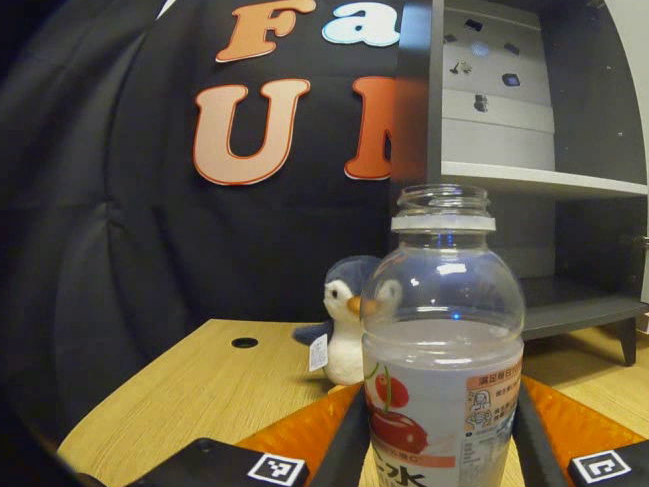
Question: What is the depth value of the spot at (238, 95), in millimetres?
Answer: Roughly 741mm from the viewpoint.

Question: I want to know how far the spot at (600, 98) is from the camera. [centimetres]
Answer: The depth is 35.4cm.

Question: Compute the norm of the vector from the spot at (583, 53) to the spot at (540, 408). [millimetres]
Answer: That's roughly 715mm.

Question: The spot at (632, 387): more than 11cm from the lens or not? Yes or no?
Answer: yes

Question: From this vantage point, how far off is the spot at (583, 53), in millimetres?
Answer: Estimated at 369mm.

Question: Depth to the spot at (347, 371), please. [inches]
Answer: I'd estimate 15.5in.

